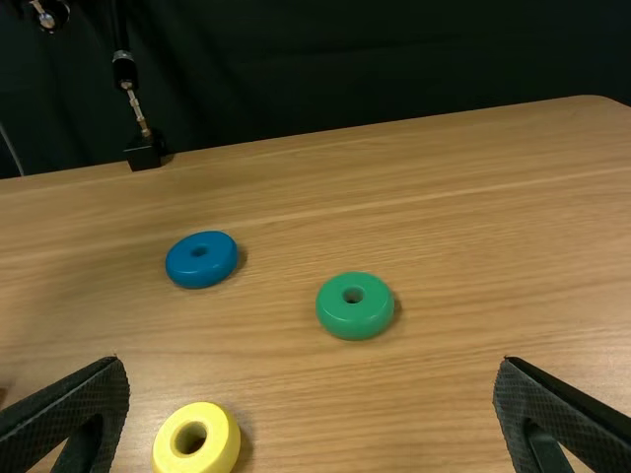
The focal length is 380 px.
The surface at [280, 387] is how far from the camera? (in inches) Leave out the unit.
10.0

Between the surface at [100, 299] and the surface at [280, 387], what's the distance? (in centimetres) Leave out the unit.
20.3

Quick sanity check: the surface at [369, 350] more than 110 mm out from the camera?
yes

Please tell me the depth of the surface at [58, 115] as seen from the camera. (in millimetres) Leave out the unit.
694

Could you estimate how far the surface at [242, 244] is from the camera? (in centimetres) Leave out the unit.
38.8

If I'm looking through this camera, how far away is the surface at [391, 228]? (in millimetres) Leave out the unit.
378

